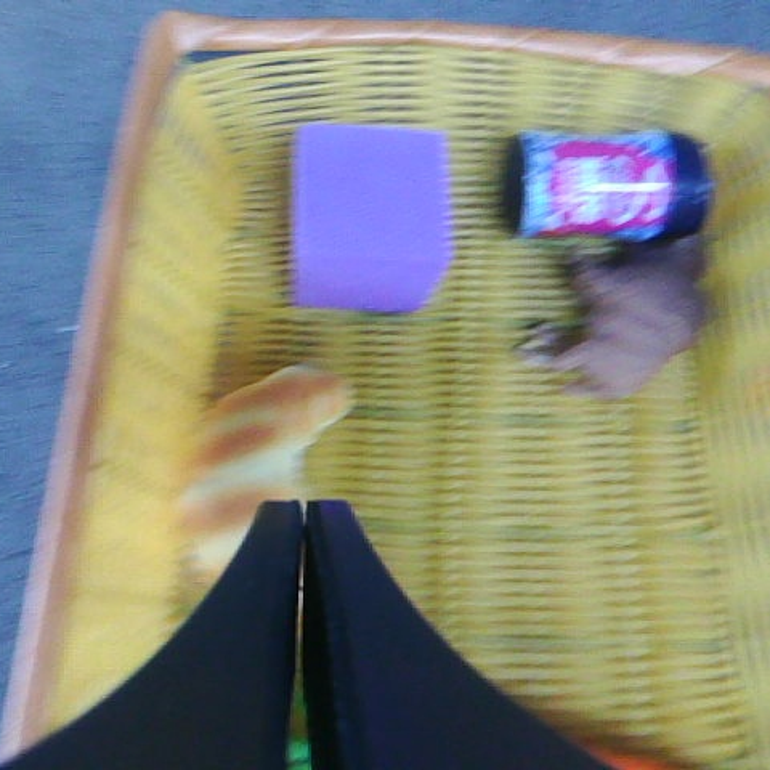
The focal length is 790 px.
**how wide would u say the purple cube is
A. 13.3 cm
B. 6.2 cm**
B. 6.2 cm

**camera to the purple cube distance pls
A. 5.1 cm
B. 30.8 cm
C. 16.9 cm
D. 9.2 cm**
B. 30.8 cm

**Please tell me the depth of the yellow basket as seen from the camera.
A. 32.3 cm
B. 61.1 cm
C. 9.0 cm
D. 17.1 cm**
A. 32.3 cm

